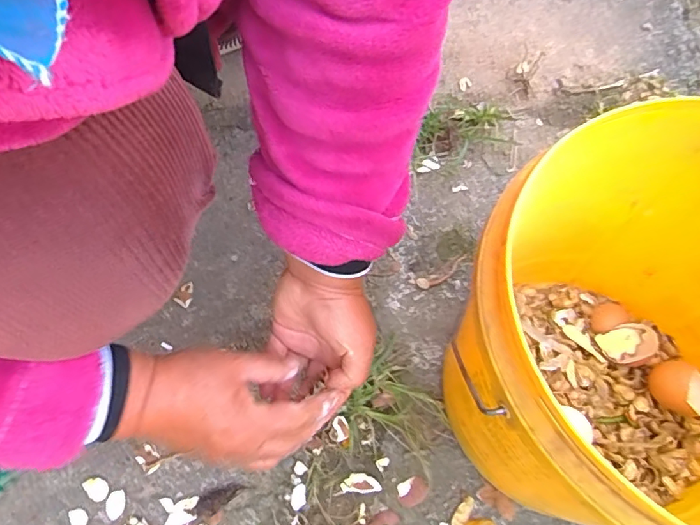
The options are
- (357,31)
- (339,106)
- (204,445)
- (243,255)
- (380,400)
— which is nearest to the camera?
(357,31)

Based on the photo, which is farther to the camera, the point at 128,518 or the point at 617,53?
the point at 617,53

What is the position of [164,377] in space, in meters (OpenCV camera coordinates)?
(-0.125, 0.077, 0.328)

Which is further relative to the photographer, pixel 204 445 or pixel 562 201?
pixel 562 201

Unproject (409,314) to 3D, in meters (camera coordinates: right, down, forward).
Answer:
(0.062, 0.055, 0.539)

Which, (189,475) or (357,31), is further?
(189,475)

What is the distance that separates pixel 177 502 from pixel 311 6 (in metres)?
0.423

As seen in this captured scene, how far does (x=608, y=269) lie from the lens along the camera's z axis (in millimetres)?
501

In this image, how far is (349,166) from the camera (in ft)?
0.994

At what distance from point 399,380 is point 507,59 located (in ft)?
1.547

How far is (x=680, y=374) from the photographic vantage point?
445 mm

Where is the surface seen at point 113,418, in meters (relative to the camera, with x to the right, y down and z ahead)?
(-0.152, 0.100, 0.311)

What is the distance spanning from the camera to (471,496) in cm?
46.3

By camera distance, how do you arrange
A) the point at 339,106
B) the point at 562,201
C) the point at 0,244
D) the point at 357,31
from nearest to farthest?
the point at 0,244
the point at 357,31
the point at 339,106
the point at 562,201

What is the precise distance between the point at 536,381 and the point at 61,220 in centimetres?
21.8

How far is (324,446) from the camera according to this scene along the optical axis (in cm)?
47.5

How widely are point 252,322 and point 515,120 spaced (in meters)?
0.409

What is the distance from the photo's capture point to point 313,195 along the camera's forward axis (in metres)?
0.313

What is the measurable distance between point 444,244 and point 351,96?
1.064 feet

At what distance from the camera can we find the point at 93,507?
0.444m

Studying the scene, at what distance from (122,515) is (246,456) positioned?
0.627 feet

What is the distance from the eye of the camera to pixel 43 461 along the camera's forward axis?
0.294 meters

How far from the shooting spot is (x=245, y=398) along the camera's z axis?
0.340 m
